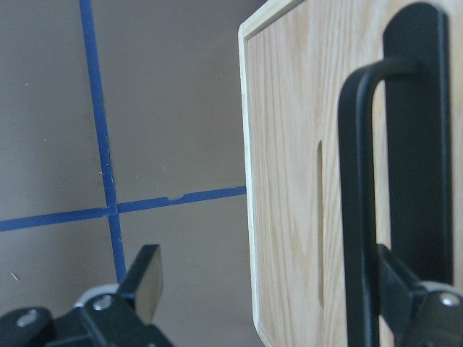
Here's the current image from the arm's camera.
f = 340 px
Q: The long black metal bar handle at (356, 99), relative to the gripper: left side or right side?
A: Right, I think.
